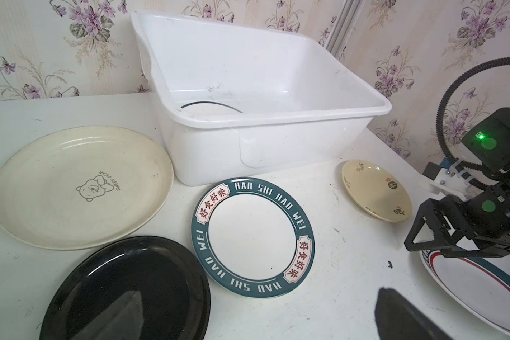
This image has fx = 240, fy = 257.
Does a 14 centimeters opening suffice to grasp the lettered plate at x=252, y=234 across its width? no
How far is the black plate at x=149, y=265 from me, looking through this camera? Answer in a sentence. The black plate at x=149, y=265 has a depth from the camera of 28.2 centimeters.
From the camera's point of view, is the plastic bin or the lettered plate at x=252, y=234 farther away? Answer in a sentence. When the lettered plate at x=252, y=234 and the plastic bin are compared by camera distance, the farther is the plastic bin.
